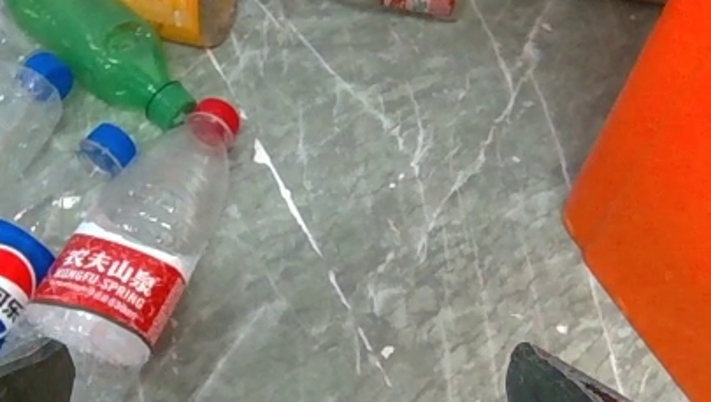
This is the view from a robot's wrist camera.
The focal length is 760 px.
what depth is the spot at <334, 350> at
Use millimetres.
~449 millimetres.
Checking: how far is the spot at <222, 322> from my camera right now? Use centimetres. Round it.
~45 centimetres.
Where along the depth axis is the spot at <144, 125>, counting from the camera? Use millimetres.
~512 millimetres.
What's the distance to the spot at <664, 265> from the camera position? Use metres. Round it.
~0.44 metres.
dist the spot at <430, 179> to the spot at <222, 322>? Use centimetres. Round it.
~18 centimetres.
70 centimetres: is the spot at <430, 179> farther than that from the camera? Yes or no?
No.
